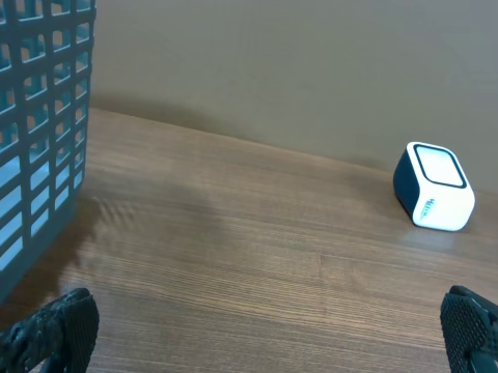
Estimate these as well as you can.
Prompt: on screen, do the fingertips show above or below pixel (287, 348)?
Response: above

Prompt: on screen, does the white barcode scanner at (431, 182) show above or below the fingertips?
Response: above

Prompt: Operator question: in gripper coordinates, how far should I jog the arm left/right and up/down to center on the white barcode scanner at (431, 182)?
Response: right 22 cm, down 13 cm

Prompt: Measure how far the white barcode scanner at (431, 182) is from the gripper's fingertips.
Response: 44 cm

